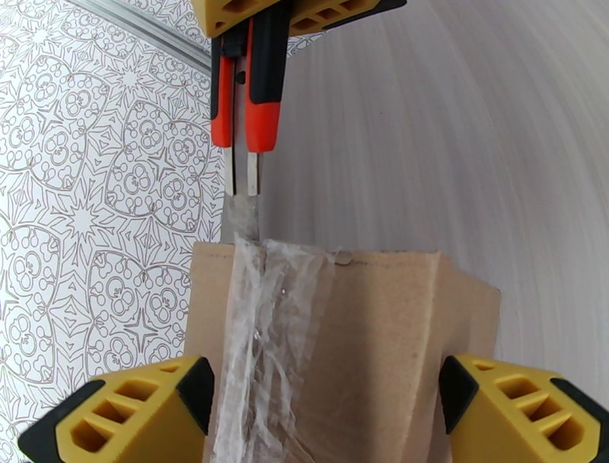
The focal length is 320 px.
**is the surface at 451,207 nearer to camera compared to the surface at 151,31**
Yes

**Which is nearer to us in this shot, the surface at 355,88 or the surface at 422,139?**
surface at 422,139

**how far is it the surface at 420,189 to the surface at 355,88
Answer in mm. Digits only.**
166

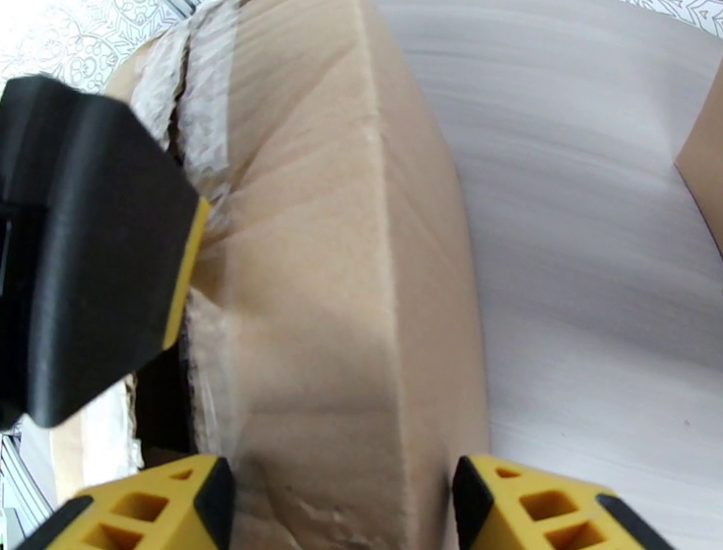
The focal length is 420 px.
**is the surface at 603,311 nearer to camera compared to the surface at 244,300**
No

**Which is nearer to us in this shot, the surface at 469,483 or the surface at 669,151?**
surface at 469,483

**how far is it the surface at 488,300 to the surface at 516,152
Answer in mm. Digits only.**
98

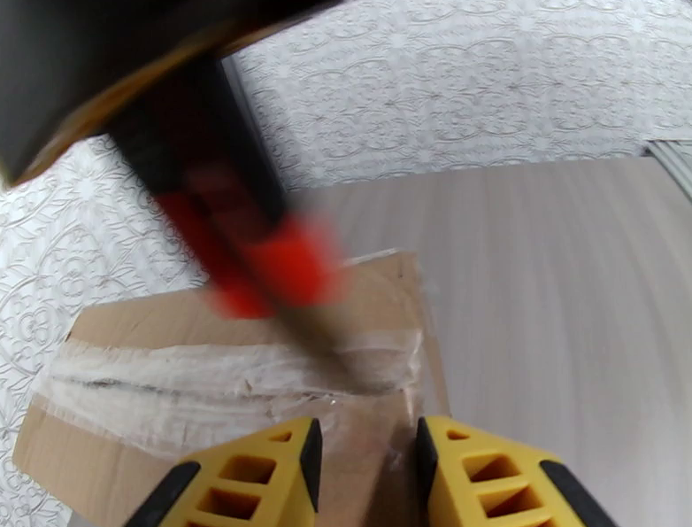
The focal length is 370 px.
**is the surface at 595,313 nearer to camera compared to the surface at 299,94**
Yes

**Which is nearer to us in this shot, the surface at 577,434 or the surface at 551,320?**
surface at 577,434

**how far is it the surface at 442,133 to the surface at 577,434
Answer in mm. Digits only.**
515

